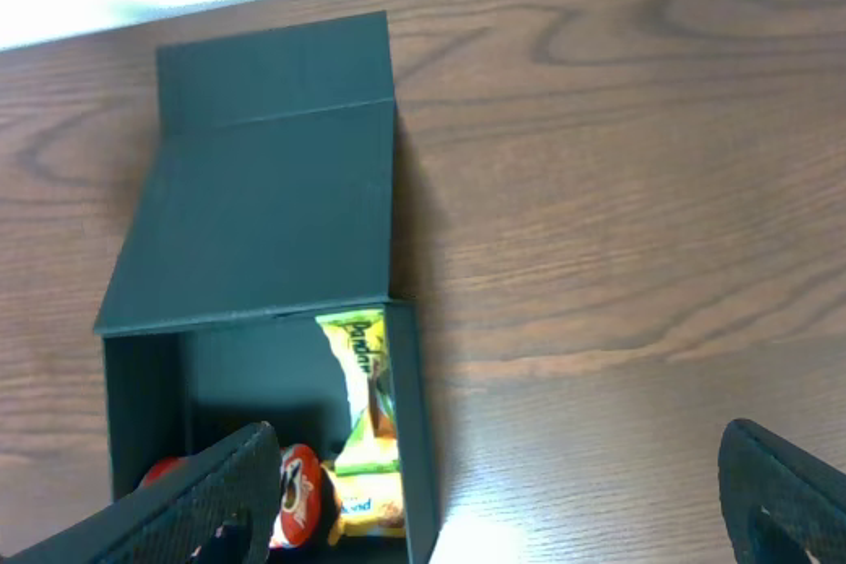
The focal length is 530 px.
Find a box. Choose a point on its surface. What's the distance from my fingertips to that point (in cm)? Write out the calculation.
Where the fingertips would meet: pixel (491, 462), depth ≈ 9.5 cm
Box: pixel (254, 254), depth ≈ 36.3 cm
Ahead = object depth - fingertip depth = 36.3 - 9.5 = 26.8 cm
Right of the fingertips ≈ -16.4 cm
Down from the fingertips ≈ -4.5 cm
Distance = √(ahead² + right² + down²) = √(26.8² + (-16.4)² + (-4.5)²) = 31.7 cm
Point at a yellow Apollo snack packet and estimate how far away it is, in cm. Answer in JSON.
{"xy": [369, 493], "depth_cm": 37.5}
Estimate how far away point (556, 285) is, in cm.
41.0
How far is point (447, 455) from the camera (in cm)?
40.6
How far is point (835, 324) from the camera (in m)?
0.394
